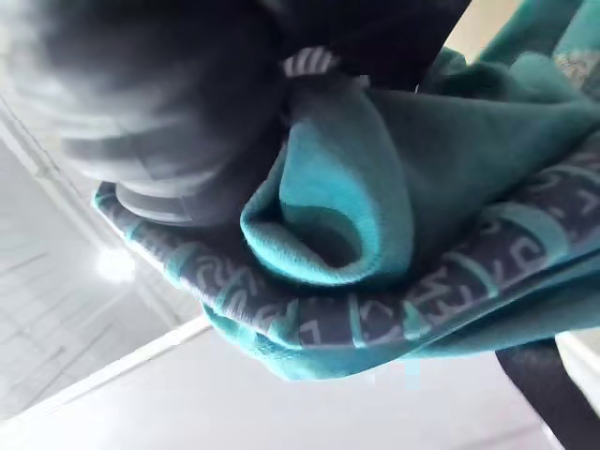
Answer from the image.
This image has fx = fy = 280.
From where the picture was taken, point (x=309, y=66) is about 3 inches away.
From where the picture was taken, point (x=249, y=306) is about 3 inches away.
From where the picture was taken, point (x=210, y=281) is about 3 inches away.
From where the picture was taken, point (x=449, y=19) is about 3 inches away.
